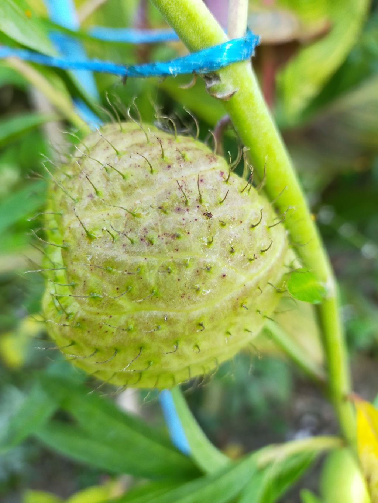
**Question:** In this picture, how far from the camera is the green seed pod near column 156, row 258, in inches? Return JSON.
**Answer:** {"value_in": 4.0}

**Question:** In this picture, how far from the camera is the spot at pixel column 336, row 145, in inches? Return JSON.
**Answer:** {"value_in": 8.5}

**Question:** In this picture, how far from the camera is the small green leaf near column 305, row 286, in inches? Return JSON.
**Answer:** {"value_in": 4.1}

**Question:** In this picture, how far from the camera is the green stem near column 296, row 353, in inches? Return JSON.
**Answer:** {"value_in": 5.8}

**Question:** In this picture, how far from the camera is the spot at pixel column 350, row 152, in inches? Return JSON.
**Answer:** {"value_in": 8.3}

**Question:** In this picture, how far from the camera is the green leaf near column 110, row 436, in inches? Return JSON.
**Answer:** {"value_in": 6.1}

